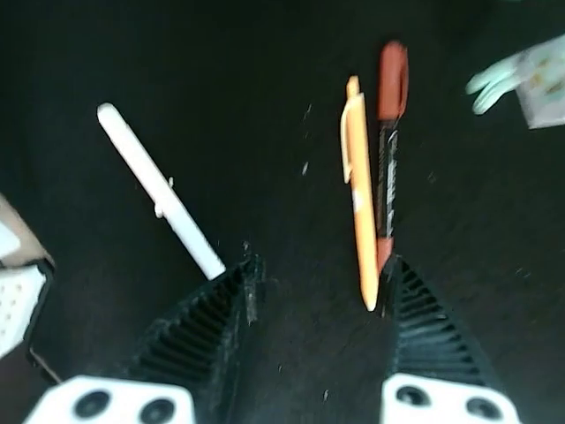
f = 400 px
Prompt: How far into the scene is the orange pen at (x=359, y=204), counting from the camera? No need to be exact.
Response: 27 cm

Prompt: Say how far the orange pen at (x=359, y=204) is from the red-capped marker at (x=387, y=149). No need to be exact.
Response: 4 cm

Prompt: Report the point-to-point distance between the surface at (x=19, y=301) and the surface at (x=463, y=217). No need to be exact.
Response: 30 cm

